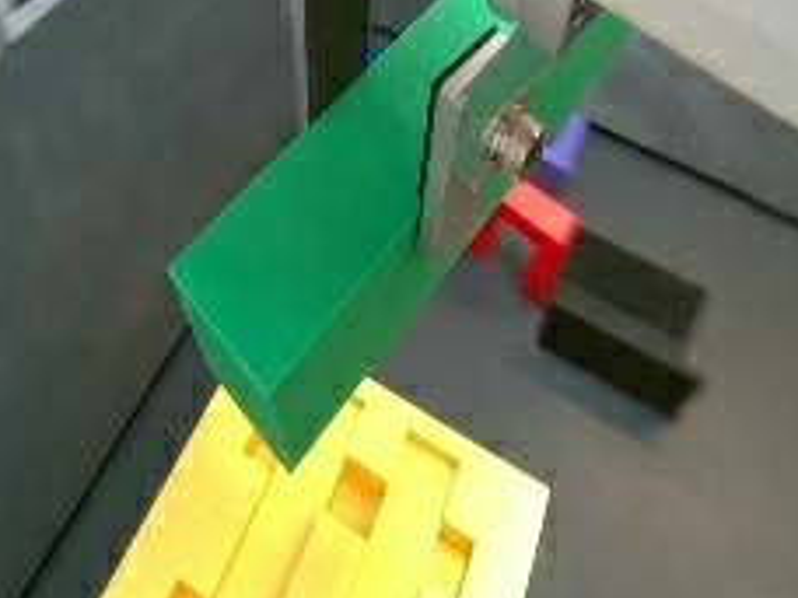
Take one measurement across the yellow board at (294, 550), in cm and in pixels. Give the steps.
Actual size ≈ 25.4 cm
Endpoints: (131, 550), (533, 550)
Size in pixels = 533 - 131 = 402 px
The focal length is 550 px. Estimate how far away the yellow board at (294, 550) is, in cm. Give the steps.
Distance = focal length · actual size / size in pixels = 550 · 25.4 / 402 = 34.8 cm
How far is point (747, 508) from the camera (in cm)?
41.7
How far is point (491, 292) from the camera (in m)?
0.504
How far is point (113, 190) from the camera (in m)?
0.434
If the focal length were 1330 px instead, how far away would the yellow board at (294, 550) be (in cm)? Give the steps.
Distance = focal length · actual size / size in pixels = 1330 · 25.4 / 402 = 84.0 cm
